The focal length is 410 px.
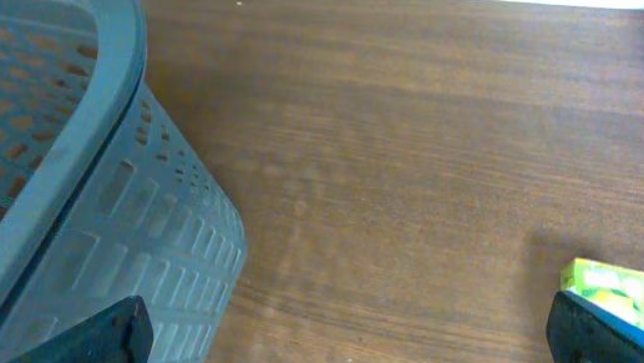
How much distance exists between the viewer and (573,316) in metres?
0.082

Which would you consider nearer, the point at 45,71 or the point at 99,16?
the point at 99,16

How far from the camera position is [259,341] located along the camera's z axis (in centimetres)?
39.0

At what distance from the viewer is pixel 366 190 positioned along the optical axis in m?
0.428

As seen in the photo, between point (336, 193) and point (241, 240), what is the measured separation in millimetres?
109

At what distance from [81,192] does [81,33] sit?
0.358ft

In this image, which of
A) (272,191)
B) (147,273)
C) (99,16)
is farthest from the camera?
(272,191)

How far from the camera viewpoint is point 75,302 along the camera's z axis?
0.186 meters

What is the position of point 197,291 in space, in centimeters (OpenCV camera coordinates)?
(-9.2, 8.2, 31.0)

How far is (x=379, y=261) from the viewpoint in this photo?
0.396 metres

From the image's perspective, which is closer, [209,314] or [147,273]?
[147,273]

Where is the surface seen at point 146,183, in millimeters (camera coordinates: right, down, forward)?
(-90, 1, 216)

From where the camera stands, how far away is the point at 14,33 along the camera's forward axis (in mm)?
245

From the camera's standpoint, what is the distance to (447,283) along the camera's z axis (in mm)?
375

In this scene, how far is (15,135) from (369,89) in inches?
13.99

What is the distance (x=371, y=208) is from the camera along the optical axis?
0.419 m

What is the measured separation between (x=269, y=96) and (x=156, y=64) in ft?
0.585

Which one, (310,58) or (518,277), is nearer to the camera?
(518,277)

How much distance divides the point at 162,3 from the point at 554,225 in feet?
1.961

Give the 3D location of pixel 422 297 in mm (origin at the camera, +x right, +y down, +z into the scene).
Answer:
(95, 109, 375)

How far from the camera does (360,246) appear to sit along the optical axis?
40.6cm

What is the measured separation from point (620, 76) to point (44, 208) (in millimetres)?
522

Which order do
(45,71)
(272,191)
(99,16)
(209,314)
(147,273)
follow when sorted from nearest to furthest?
(99,16)
(147,273)
(45,71)
(209,314)
(272,191)
